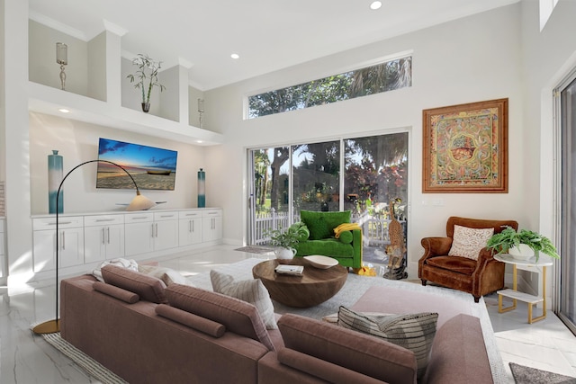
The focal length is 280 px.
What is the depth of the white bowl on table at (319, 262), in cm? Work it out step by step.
Endpoints: (303, 257), (338, 264)
Physical span: about 38.8 cm
Span in pixels = sqrt((338 - 303)^2 + (264 - 257)^2) = 36 px
Depth = focal length * physical span / span in pixels = 280 * 38.8 / 36 = 301.8 cm
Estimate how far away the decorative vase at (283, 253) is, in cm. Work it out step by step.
Endpoints: (274, 252), (295, 254)
Physical span: about 25.5 cm
Span in pixels = sqrt((295 - 274)^2 + (254 - 252)^2) = 21 px
Depth = focal length * physical span / span in pixels = 280 * 25.5 / 21 = 340.0 cm
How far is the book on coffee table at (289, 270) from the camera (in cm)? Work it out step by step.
Endpoints: (275, 268), (303, 271)
Physical span: about 28.5 cm
Span in pixels = sqrt((303 - 275)^2 + (271 - 268)^2) = 28 px
Depth = focal length * physical span / span in pixels = 280 * 28.5 / 28 = 285.0 cm
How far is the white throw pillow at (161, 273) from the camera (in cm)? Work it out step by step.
Endpoints: (144, 264), (187, 284)
Physical span: about 31.7 cm
Span in pixels = sqrt((187 - 144)^2 + (284 - 264)^2) = 47 px
Depth = focal length * physical span / span in pixels = 280 * 31.7 / 47 = 188.9 cm
